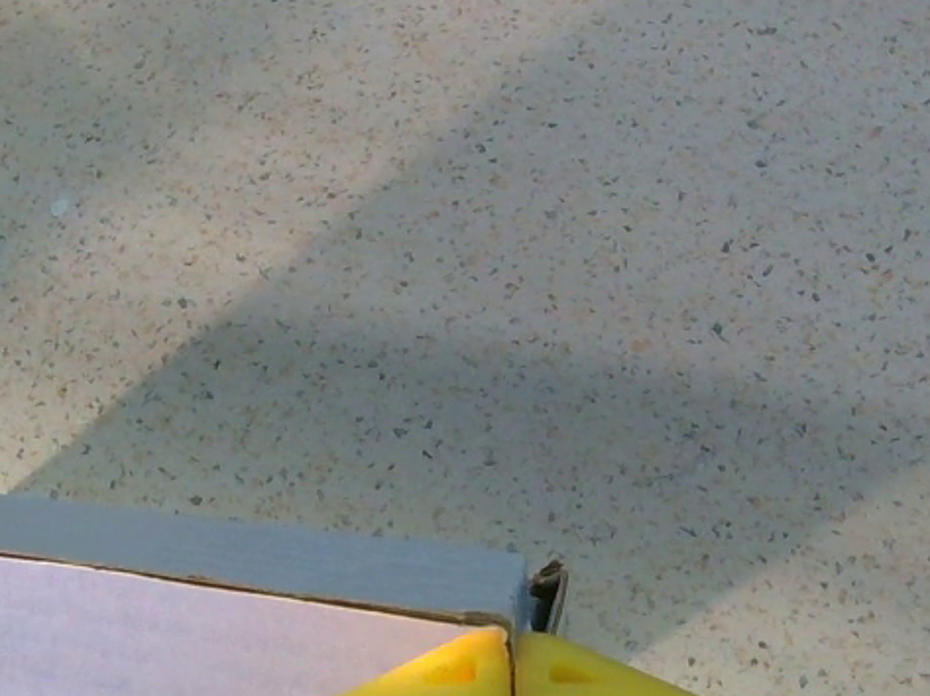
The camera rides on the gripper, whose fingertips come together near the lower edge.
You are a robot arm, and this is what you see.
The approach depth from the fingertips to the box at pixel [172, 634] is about 8 mm.
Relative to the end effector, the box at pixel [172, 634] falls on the left.
